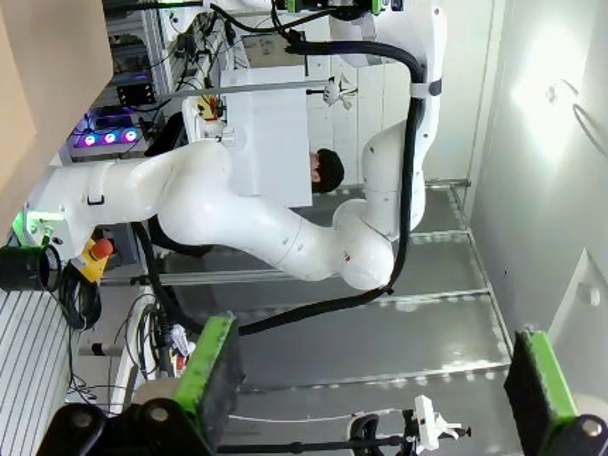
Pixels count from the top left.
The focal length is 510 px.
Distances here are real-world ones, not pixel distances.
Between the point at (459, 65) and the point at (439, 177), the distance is 1.0 meters.
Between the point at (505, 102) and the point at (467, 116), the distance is 0.4 meters.
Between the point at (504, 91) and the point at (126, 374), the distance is 3.0 meters.
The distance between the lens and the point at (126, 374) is 1.1 meters.
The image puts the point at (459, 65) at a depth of 3.3 meters.
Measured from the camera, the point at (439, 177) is 3.9 meters away.
